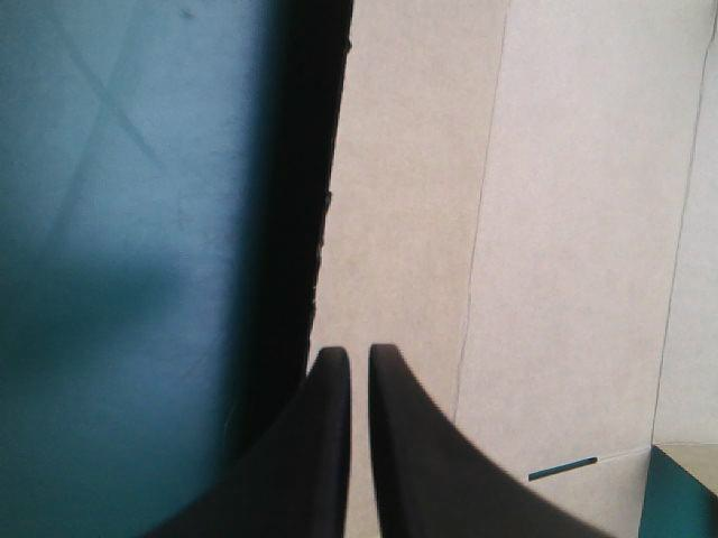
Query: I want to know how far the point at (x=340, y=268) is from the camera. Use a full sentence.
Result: The point at (x=340, y=268) is at a depth of 208 mm.
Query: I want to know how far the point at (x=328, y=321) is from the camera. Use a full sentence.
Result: The point at (x=328, y=321) is at a depth of 207 mm.
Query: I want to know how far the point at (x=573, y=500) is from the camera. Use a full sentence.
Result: The point at (x=573, y=500) is at a depth of 313 mm.
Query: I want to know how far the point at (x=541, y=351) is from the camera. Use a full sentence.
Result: The point at (x=541, y=351) is at a depth of 284 mm.
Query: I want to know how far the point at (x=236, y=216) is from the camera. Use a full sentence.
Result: The point at (x=236, y=216) is at a depth of 182 mm.
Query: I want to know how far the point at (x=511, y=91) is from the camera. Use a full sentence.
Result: The point at (x=511, y=91) is at a depth of 252 mm.
